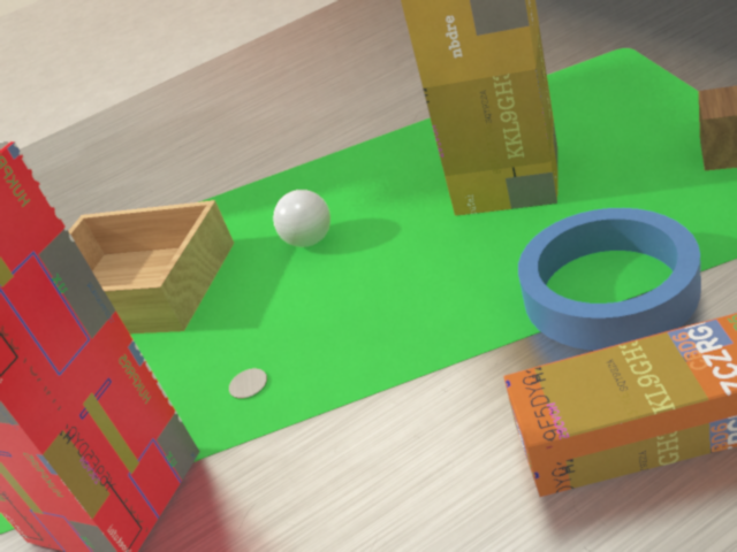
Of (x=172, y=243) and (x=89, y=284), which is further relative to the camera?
(x=172, y=243)

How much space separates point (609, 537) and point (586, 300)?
0.156 meters

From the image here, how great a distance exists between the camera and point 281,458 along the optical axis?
0.443 m

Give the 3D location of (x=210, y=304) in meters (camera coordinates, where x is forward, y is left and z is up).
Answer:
(0.575, 0.111, -0.020)

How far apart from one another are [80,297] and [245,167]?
0.366 m

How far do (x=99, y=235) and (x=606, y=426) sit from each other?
444mm

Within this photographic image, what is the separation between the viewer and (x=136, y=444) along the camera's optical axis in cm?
41.5

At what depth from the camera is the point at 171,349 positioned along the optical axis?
1.791 ft

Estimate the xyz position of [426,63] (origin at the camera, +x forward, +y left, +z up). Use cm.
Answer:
(50.8, -3.6, 13.1)

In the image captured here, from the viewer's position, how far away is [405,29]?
883 millimetres

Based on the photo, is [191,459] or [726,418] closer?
[726,418]

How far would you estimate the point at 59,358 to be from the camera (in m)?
0.368

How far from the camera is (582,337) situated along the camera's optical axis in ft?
1.443

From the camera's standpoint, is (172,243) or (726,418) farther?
(172,243)

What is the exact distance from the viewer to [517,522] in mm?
373

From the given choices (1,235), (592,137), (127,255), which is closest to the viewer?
(1,235)

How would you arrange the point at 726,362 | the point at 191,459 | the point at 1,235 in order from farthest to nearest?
the point at 191,459
the point at 726,362
the point at 1,235

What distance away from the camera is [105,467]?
1.298 feet

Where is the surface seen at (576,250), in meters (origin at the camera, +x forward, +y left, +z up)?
(0.502, -0.127, 0.016)

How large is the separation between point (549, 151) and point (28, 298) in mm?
335

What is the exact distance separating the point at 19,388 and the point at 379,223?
0.305 m

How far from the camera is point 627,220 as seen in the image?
0.484 m

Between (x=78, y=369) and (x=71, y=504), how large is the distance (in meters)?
0.065
